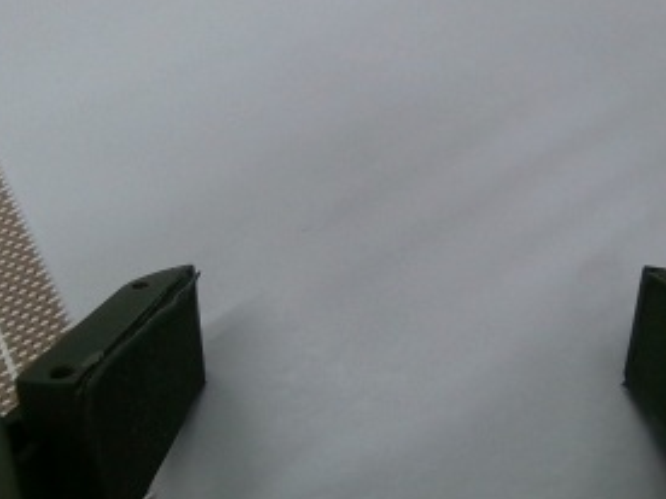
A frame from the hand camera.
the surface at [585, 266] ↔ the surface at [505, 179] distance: 2.7 cm
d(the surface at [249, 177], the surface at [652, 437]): 10.1 cm
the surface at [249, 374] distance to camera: 10.3 cm
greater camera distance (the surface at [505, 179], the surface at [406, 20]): The surface at [406, 20]
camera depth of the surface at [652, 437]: 9.1 cm
